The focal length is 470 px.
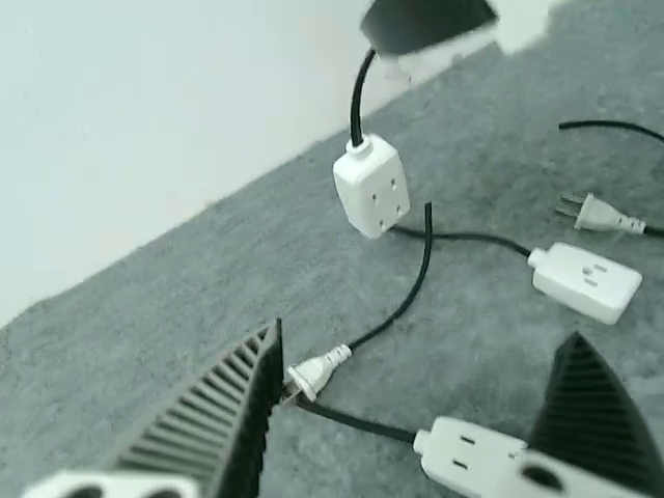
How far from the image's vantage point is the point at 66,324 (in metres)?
0.401

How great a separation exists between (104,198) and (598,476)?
1.388 feet

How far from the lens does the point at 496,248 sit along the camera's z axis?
0.322 meters

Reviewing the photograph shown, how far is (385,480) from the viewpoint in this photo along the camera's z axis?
0.782 ft

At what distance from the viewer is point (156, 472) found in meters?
0.077

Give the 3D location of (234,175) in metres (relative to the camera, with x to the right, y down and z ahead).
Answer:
(-0.094, -0.074, 0.464)

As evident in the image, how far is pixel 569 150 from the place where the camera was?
14.53 inches

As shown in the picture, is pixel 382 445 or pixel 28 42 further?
pixel 28 42

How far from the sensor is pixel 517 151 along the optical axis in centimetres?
38.6

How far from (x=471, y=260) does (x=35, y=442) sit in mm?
325

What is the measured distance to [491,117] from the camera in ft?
1.413

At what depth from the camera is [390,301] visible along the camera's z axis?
31.7 cm

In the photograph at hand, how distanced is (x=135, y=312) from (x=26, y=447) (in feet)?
0.385

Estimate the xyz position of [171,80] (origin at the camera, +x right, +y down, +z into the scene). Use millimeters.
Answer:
(-132, -141, 391)

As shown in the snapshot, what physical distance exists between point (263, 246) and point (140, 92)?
6.29 inches

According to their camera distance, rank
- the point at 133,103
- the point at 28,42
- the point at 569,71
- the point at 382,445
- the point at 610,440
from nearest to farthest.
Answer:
the point at 610,440 < the point at 382,445 < the point at 28,42 < the point at 133,103 < the point at 569,71

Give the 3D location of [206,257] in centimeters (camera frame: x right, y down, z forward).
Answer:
(-10.7, 0.7, 41.0)

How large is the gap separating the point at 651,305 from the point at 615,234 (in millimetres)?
57

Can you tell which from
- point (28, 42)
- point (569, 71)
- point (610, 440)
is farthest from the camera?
point (569, 71)

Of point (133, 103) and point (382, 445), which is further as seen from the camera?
point (133, 103)

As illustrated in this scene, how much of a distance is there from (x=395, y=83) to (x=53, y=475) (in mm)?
455

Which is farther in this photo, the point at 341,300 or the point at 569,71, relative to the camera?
the point at 569,71

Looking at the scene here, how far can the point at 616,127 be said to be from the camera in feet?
1.220
